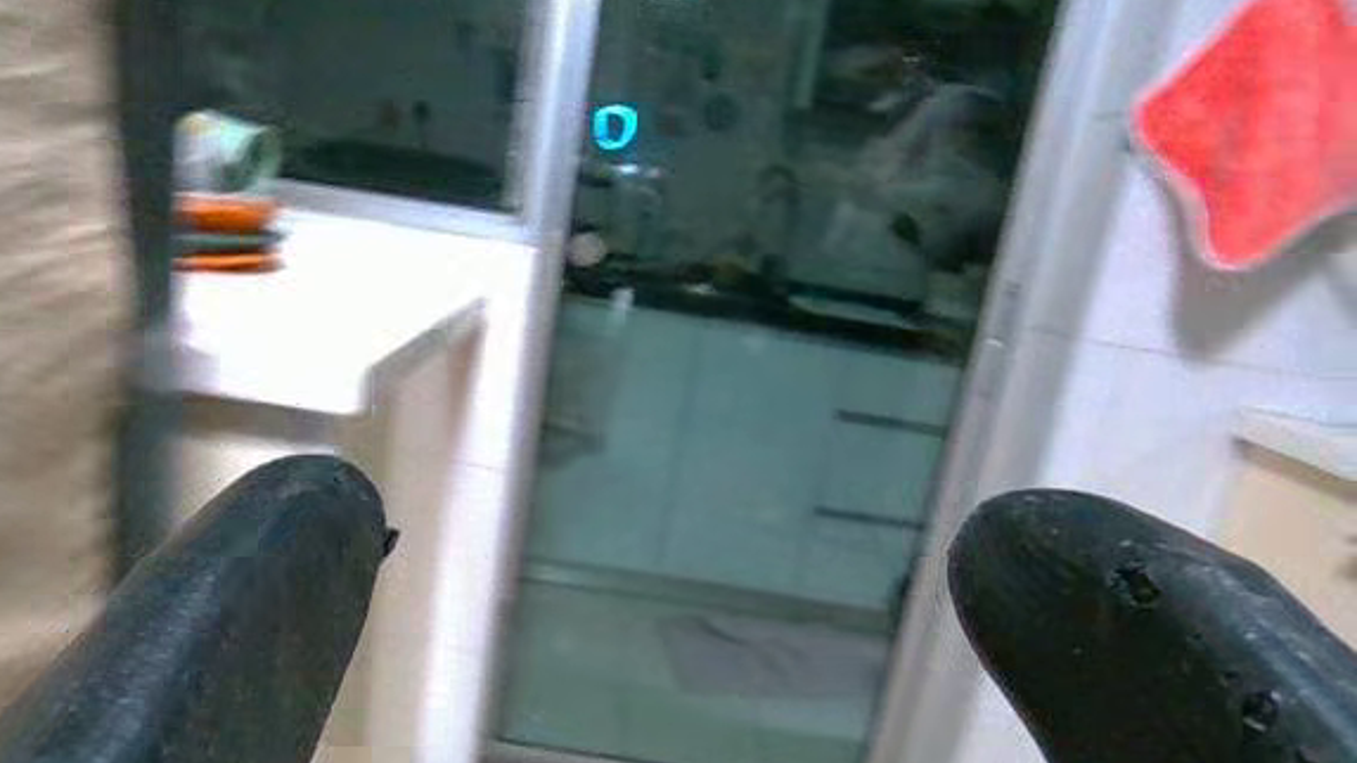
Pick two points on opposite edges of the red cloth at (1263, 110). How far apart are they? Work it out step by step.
Physical size ≈ 21.1 cm
Edges: (1215, 35), (1330, 215)
Size in the image = √((1330 − 1215)² + (215 − 35)²) = 214 px
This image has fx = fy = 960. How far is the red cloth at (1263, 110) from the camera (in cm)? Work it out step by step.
Depth = focal length × physical size / size in the image = 960 × 21.1 / 214 = 94.7 cm
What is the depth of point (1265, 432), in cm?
105.3
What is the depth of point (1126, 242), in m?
1.038
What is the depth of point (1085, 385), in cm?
108.9
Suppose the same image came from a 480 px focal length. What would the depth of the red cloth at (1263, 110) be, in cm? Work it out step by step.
Depth = focal length × physical size / size in the image = 480 × 21.1 / 214 = 47.3 cm
